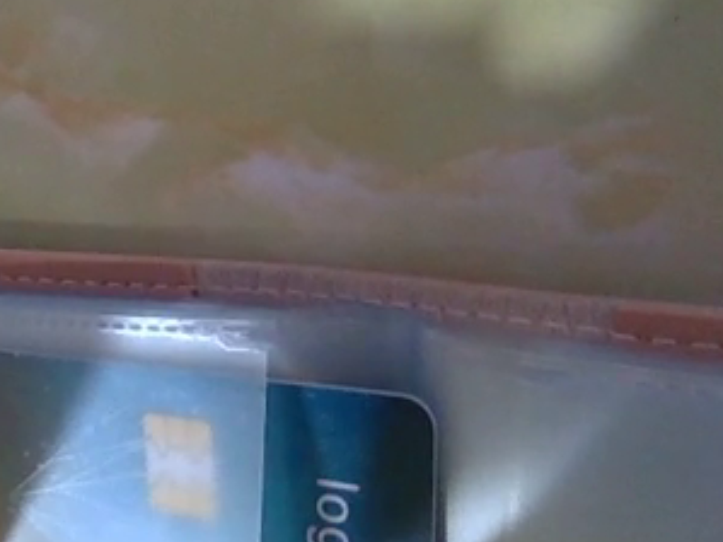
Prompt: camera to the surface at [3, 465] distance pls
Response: Somewhere near 10.7cm.

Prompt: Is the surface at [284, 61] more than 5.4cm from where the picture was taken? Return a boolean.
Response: True

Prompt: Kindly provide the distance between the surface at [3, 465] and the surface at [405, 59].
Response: Best guess: 6.5cm.

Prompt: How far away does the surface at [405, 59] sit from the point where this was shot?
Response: Its depth is about 9.0cm.

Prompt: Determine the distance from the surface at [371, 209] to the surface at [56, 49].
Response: approx 4.0cm

